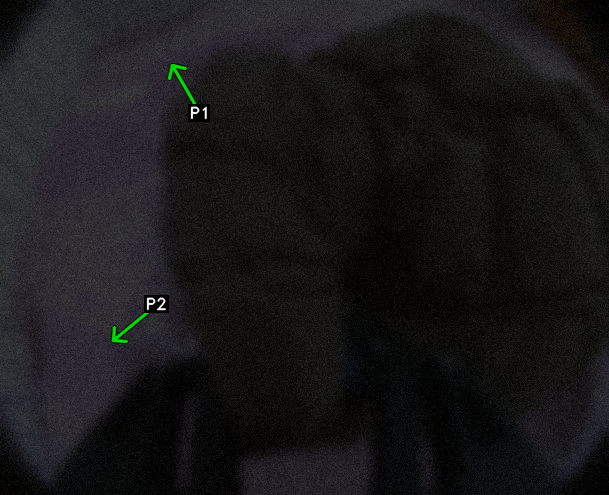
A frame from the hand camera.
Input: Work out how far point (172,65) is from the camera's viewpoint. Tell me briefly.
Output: Point (172,65) appears at a camera distance of 23.5 centimeters.
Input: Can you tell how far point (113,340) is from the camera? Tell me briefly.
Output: Relative to the camera, point (113,340) sits at a depth of 14.6 centimeters.
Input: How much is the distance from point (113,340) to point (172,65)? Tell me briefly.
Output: Measured in 3D, the distance from point (113,340) to point (172,65) is 36.8 centimeters.
